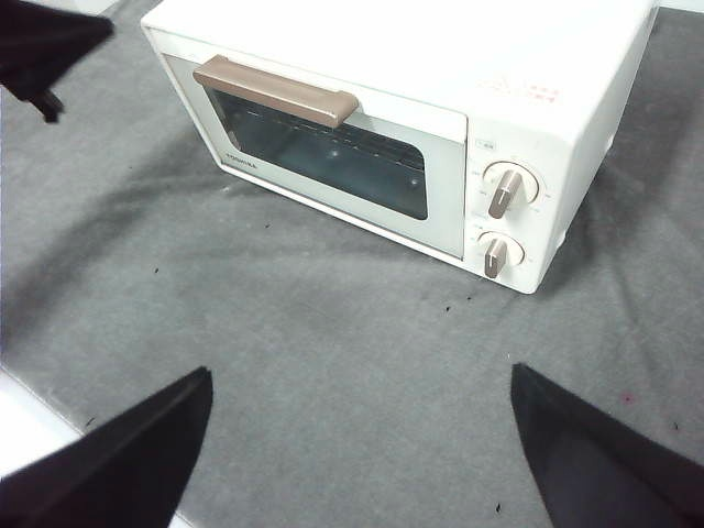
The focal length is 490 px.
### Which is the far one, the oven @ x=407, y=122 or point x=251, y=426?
Point x=251, y=426.

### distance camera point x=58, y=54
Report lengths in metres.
0.370 meters.

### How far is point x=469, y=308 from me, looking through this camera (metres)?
0.449 meters.

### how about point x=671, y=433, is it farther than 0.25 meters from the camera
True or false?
True.

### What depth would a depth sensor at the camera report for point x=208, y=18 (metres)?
0.398 meters.

